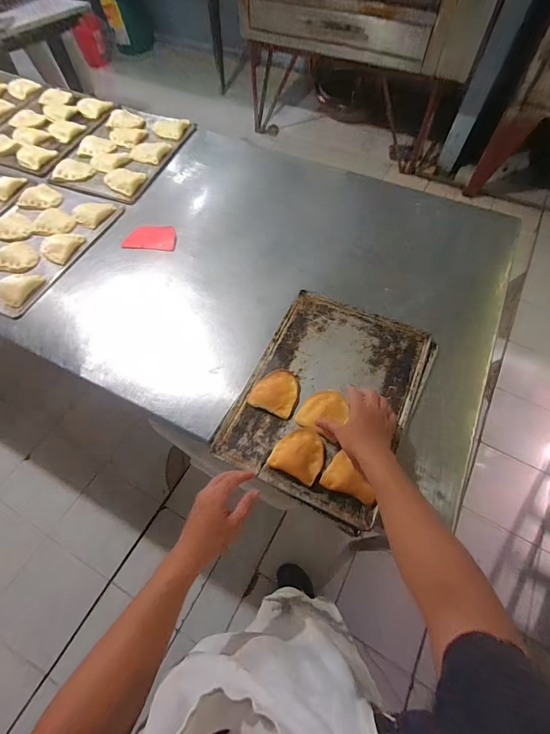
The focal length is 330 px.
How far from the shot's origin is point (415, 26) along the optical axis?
1.826 meters

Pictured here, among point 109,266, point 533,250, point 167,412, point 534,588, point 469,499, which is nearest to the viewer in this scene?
point 167,412

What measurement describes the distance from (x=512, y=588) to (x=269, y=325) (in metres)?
1.367

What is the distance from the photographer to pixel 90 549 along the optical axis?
1304 mm

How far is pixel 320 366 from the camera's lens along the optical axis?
2.424 feet

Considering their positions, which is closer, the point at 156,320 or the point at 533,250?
the point at 156,320

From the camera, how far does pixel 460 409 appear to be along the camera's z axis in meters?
0.712

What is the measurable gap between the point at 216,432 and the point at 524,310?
2195 mm

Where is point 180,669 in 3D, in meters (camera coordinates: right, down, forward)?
(-0.098, 0.313, 0.343)

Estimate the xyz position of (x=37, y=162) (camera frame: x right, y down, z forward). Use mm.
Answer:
(-799, -688, 1113)

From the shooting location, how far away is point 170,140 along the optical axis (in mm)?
1136

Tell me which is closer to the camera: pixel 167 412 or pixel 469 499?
pixel 167 412

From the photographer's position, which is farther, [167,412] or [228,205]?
[228,205]

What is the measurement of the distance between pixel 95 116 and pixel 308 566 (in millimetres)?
1872

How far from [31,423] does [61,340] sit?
3.014ft

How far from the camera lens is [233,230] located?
0.979m

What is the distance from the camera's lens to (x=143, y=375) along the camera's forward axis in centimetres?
74.2

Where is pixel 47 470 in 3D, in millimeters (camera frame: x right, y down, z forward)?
(-968, 440, 1406)

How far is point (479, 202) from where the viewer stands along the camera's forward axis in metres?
2.278

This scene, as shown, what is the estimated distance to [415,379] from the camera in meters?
0.708

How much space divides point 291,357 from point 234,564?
96.3 centimetres

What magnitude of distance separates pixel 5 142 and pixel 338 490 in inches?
61.38

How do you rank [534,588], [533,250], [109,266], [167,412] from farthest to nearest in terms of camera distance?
[533,250] > [534,588] > [109,266] > [167,412]
